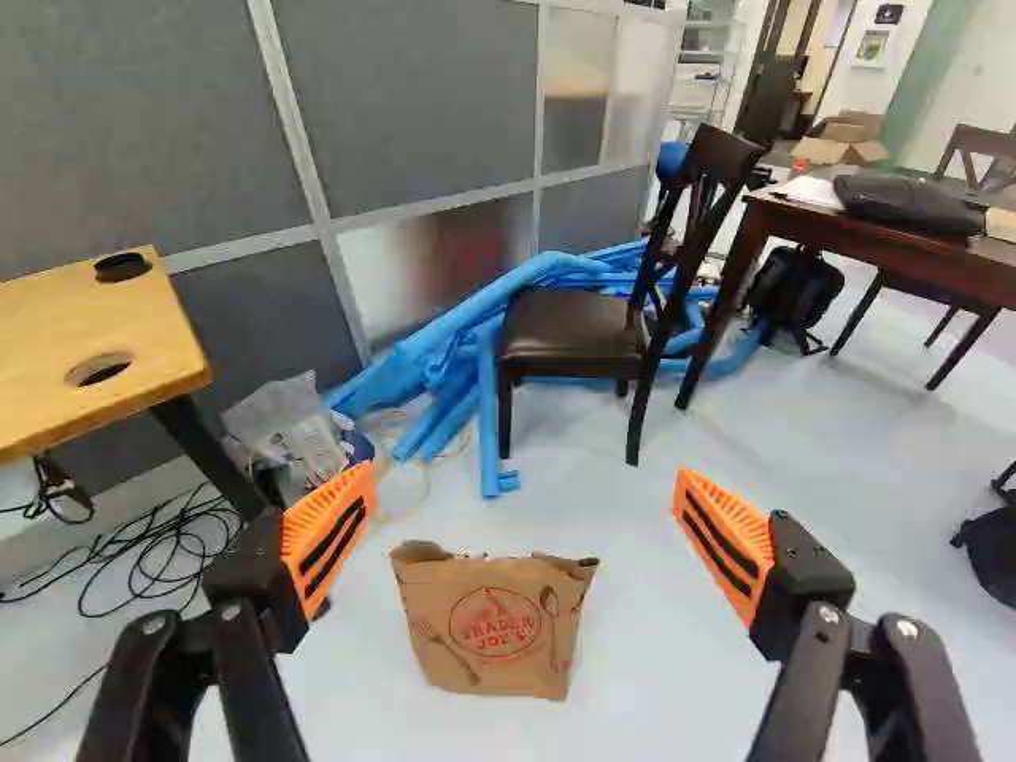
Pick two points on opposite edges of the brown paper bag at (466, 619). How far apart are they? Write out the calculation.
Physical size ≈ 32.5 cm
Opposite edges: (407, 613), (576, 630)
Size in pixels = √((576 - 407)² + (630 - 613)²) = 170 px
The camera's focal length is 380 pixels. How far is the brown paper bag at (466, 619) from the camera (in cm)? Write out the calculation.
Depth = focal length · physical size / size in pixels = 380 · 32.5 / 170 = 72.6 cm
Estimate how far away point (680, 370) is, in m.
1.616
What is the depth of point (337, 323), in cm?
123.0
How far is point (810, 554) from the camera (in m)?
0.122
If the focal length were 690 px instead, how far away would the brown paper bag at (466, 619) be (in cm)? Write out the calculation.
Depth = focal length · physical size / size in pixels = 690 · 32.5 / 170 = 131.9 cm
